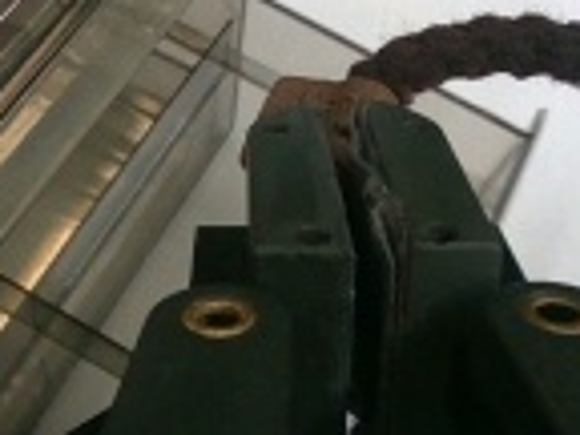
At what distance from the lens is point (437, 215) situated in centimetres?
8.3

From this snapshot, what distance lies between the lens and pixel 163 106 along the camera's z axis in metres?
0.18

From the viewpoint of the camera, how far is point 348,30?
25.8 centimetres

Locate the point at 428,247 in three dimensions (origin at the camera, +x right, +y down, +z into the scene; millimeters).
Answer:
(12, 3, 79)

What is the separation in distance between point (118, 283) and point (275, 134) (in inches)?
4.54

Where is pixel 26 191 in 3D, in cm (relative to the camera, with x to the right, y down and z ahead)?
(-4.2, -0.4, 13.6)

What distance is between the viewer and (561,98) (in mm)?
255

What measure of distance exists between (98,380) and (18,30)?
10.3 centimetres

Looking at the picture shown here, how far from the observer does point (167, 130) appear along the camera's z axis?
0.19 meters

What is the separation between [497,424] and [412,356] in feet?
0.03

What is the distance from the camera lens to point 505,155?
17.3cm

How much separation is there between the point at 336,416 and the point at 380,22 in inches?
7.66

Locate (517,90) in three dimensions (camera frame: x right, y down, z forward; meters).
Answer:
(0.066, -0.037, 0.255)

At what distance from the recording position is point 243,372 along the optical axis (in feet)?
0.22

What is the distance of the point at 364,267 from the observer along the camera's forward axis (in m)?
0.09

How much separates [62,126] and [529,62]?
0.07 m

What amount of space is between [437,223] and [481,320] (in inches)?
0.40

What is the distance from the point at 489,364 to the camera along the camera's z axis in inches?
2.91
